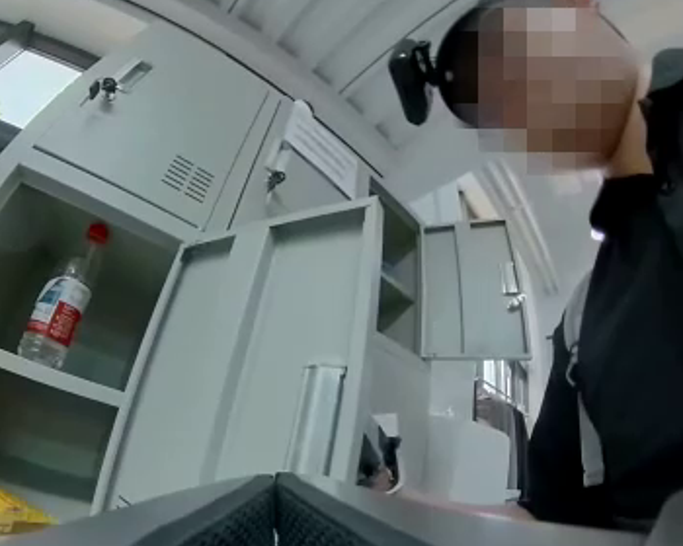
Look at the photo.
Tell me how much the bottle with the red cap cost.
I can't tell the bottle's price from the photo.
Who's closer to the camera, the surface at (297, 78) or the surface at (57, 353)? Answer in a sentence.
Of the surface at (297, 78) and the surface at (57, 353), nearest the camera position is the surface at (57, 353).
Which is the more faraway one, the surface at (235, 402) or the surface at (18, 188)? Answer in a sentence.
Between the surface at (235, 402) and the surface at (18, 188), the object deeper in the scene is the surface at (18, 188).
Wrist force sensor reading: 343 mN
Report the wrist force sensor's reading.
The wrist force sensor reads 343 mN.
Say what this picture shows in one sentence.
A person in dark clothing stands beside a row of pale grey metal lockers, some of them open, with a plastic bottle on a shelf in one.
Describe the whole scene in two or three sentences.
The tilted, wide-angle view shows pale grey metal lockers, with some doors open and others shut with keys in their locks. A clear bottle with a red cap stands on a shelf at the left, and something yellow is in the lower left corner. On the right is a person in dark clothing with a blurred face and a black device on their head.
